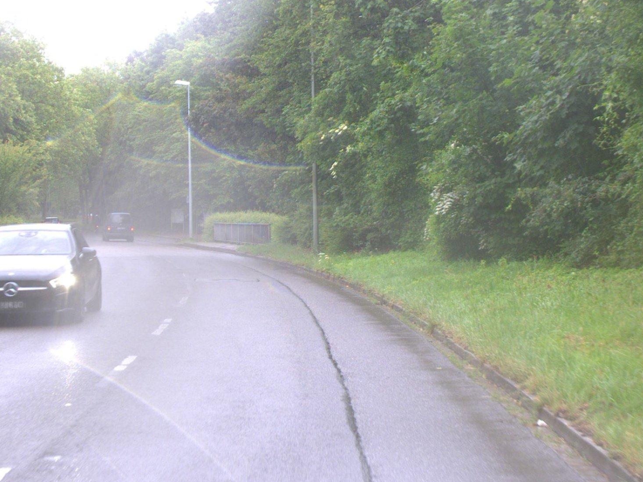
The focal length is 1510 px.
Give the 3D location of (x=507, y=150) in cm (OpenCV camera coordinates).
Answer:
(372, -181, 3007)

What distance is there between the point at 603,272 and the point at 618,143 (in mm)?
4025

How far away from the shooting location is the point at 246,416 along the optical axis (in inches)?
434

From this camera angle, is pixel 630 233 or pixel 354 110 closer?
pixel 630 233

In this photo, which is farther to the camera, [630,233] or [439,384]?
[630,233]

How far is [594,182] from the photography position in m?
24.3

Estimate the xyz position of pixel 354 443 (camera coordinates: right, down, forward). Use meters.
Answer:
(0.22, 1.33, 9.96)

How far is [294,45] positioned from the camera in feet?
182

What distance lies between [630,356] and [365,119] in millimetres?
31532

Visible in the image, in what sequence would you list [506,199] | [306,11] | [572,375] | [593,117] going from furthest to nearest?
[306,11], [506,199], [593,117], [572,375]

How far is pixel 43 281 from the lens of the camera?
844 inches

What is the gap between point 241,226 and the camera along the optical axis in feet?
242

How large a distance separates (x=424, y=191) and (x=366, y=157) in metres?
4.60

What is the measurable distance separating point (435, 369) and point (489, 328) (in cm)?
147

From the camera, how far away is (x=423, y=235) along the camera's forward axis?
39.3 m

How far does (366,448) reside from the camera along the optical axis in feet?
32.2

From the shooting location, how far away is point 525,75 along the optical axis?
28556 mm

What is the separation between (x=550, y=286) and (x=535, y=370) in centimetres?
926

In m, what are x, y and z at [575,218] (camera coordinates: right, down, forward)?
(4.79, -0.42, 28.43)

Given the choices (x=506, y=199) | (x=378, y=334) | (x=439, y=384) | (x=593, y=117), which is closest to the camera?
(x=439, y=384)

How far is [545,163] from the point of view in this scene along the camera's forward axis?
2722 centimetres

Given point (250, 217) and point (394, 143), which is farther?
point (250, 217)

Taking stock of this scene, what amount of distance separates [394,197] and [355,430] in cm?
2942
